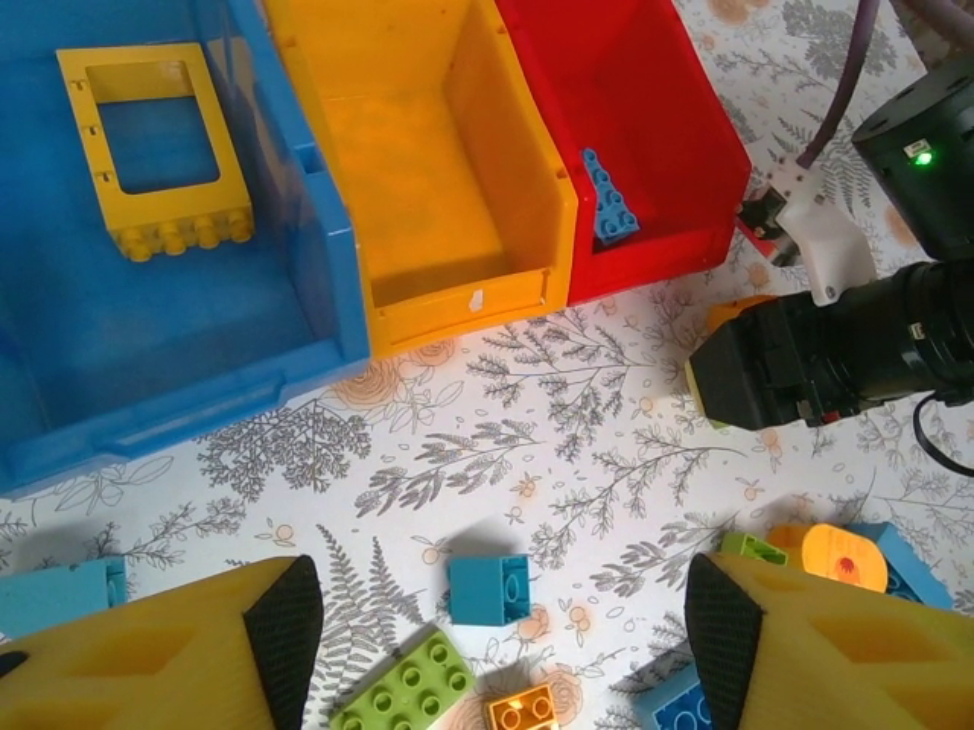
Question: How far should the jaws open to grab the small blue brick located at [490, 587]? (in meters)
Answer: About 0.043 meters.

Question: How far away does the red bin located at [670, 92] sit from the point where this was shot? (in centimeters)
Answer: I'd estimate 37.0 centimeters.

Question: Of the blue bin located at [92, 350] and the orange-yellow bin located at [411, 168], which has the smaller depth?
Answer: The blue bin is nearer the lens.

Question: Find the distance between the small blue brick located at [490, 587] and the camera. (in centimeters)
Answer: About 28.2 centimeters from the camera.

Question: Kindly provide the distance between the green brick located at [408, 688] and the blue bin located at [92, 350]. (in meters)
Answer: Close to 0.218 meters.

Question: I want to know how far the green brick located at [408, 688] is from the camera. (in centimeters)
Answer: Somewhere near 27.3 centimeters.

